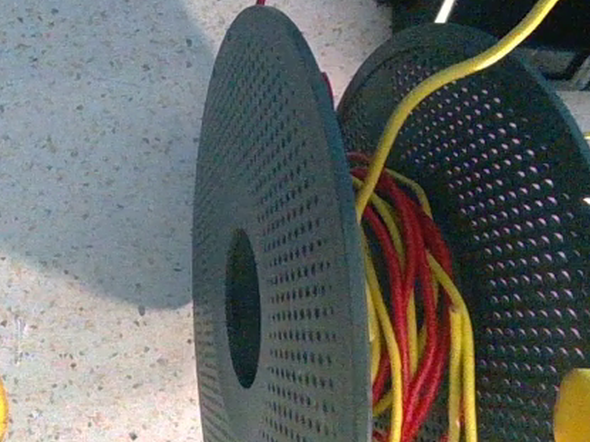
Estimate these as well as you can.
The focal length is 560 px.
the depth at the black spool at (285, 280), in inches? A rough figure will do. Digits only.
5
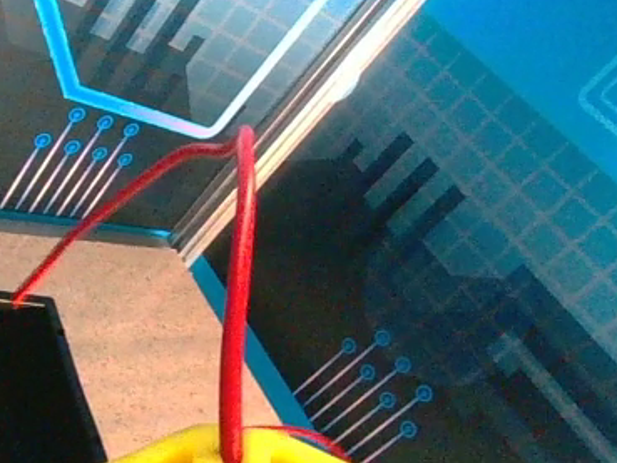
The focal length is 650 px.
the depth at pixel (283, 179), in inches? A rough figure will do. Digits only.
33
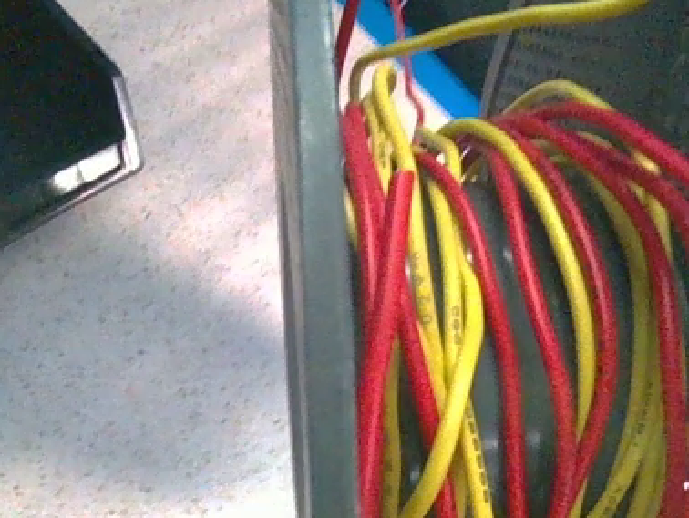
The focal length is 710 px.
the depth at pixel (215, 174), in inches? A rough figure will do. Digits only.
21
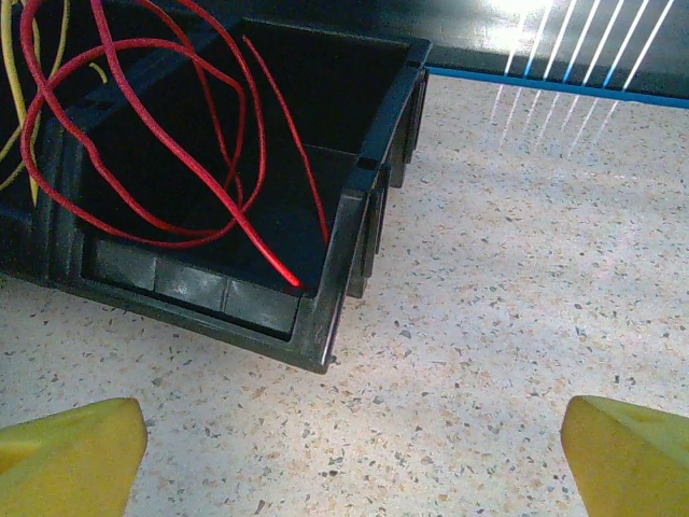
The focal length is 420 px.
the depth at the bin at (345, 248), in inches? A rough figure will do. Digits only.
6
